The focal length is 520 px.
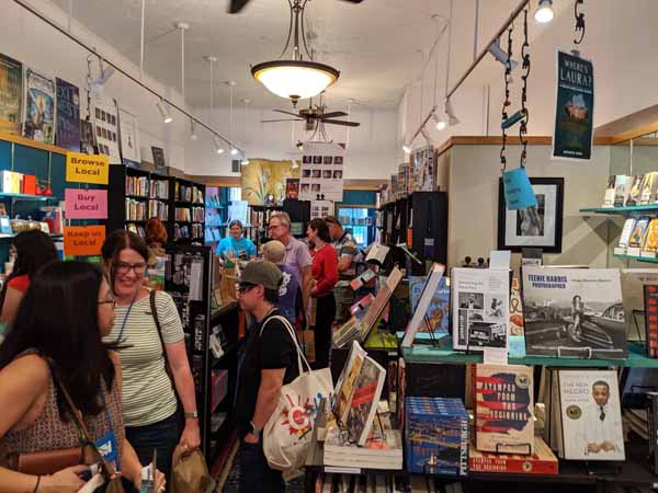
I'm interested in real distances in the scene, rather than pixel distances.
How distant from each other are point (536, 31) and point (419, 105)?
2.96 metres

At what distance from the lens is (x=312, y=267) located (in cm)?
553

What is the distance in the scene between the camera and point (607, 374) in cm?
202

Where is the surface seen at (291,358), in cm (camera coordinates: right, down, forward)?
(-18, 53, 245)

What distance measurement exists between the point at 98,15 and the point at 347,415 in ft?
22.9

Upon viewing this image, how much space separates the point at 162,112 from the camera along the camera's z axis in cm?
705

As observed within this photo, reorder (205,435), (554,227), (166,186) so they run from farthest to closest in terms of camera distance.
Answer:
(166,186)
(554,227)
(205,435)

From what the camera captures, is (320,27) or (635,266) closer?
(635,266)

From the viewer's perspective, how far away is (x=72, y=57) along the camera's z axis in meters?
7.12

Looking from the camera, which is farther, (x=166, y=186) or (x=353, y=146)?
(x=353, y=146)

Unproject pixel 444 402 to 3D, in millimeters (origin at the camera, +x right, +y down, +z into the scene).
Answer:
(460, 622, 2059)

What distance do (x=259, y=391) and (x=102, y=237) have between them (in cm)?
188

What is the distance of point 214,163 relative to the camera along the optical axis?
1295 cm

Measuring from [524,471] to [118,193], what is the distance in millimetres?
6714

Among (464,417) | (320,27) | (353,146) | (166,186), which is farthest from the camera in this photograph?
(353,146)

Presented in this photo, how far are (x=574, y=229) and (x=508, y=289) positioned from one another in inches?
113

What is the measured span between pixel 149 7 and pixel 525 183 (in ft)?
19.3

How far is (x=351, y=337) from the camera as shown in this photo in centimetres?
309

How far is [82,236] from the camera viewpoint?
3.52 meters

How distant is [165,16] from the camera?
22.6 feet

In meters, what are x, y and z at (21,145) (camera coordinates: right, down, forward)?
(-3.37, -1.11, 5.67)

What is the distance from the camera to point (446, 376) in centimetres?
215

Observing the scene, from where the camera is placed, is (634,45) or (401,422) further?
(634,45)
